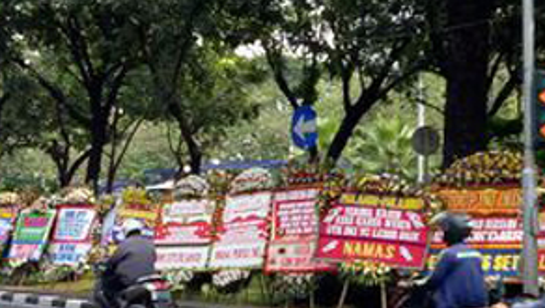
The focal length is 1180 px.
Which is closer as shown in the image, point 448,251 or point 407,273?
point 448,251

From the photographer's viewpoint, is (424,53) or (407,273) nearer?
(407,273)

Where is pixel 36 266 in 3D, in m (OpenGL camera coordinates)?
(-5.11, -2.42, -25.27)

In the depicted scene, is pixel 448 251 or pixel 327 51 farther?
pixel 327 51

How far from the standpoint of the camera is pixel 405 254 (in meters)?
16.8

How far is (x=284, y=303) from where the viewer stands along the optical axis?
19.0 m

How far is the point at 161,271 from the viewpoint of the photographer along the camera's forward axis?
820 inches

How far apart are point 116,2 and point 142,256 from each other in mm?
10131

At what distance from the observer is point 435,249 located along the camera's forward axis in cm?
1652

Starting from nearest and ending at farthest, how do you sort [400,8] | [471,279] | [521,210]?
[471,279]
[521,210]
[400,8]

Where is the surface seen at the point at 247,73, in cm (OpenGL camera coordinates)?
(-70, 221, -3285)

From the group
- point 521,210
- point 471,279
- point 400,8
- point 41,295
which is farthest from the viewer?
point 400,8

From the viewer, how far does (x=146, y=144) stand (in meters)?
62.4

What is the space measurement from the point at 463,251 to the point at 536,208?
16.4 feet

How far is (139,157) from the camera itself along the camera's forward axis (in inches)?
2464

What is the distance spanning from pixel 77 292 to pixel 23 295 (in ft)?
3.66

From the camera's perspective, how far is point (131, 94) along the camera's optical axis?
32458 millimetres

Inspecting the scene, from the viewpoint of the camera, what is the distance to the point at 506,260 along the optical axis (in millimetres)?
15583

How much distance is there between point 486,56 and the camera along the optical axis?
1753 cm

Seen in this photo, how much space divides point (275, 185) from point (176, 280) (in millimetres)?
2775

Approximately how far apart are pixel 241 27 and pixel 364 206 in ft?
32.9

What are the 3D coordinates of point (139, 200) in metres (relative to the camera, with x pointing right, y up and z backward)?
(-2.54, -0.89, -22.48)

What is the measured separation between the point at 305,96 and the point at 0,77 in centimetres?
1071
